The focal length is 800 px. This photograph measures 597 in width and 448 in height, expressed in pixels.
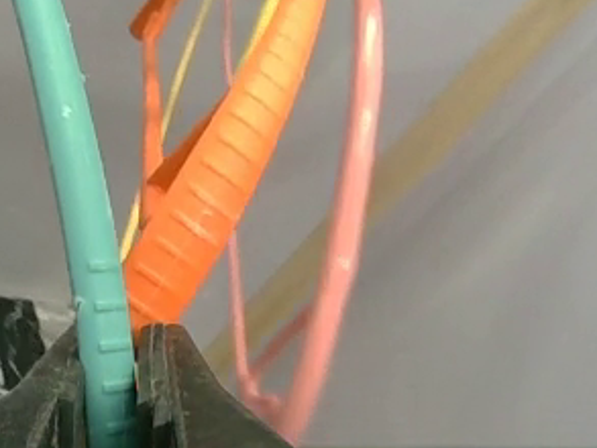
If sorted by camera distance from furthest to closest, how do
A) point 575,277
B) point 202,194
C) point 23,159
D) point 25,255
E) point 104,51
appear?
point 25,255 → point 23,159 → point 104,51 → point 575,277 → point 202,194

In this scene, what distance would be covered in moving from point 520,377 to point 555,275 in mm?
64

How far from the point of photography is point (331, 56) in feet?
2.289

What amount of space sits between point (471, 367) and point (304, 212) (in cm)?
22.4

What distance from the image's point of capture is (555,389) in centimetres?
49.0

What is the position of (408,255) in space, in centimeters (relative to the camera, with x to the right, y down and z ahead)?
(7.3, 2.2, 57.2)

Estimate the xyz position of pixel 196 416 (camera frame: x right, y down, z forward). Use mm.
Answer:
(-12, 23, 93)

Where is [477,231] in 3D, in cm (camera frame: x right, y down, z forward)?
(11.3, 0.5, 54.0)

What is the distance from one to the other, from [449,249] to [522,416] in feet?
0.380

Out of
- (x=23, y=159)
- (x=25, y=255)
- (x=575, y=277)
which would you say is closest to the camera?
(x=575, y=277)

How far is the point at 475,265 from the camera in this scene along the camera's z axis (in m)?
0.537

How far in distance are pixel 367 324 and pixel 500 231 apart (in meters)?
0.115

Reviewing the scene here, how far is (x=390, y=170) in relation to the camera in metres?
0.571

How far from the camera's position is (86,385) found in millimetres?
112

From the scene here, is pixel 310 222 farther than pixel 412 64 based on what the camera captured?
Yes

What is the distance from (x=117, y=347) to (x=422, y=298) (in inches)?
18.06

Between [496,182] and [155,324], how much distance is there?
1.415 feet

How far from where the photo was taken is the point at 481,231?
1.769 feet

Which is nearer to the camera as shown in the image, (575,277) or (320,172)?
(575,277)

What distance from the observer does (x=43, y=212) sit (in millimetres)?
723

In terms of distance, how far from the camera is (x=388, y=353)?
1.867ft

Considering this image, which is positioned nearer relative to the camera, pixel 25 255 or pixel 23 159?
pixel 23 159

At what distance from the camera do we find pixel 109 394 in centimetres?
11.2
